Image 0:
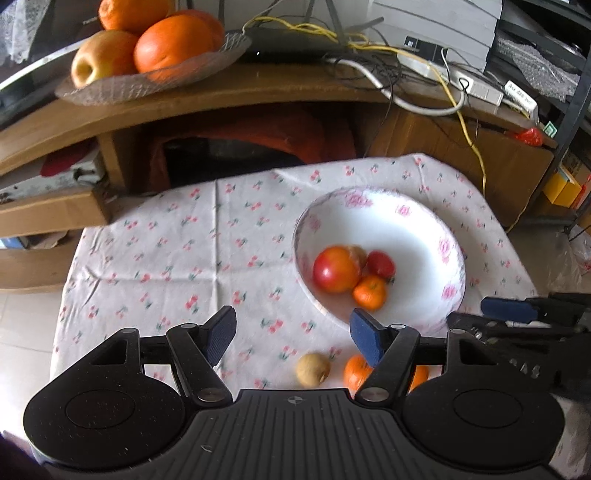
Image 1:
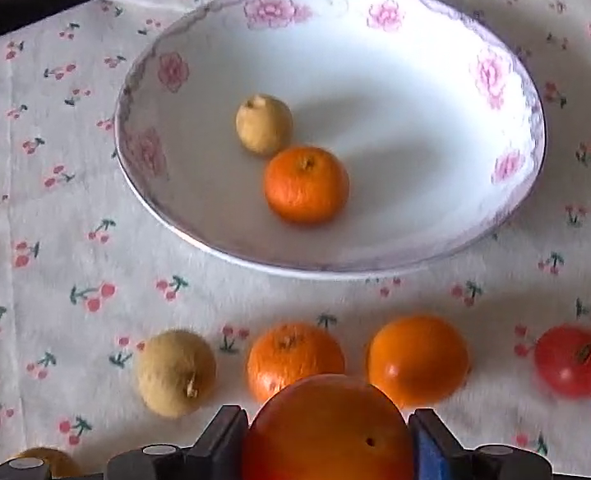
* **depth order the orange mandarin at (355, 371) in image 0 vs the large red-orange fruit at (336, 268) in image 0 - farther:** The large red-orange fruit
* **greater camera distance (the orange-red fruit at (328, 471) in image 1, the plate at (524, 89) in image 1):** The plate
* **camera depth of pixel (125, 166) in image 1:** 9 inches
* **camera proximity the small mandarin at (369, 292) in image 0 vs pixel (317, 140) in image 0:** The small mandarin at (369, 292) in image 0
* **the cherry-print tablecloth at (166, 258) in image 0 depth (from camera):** 11 inches
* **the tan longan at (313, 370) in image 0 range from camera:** 8 inches
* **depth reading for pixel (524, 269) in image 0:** 11 inches
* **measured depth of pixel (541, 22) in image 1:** 13 inches
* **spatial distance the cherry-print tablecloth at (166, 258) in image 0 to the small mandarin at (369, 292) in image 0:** 8 inches
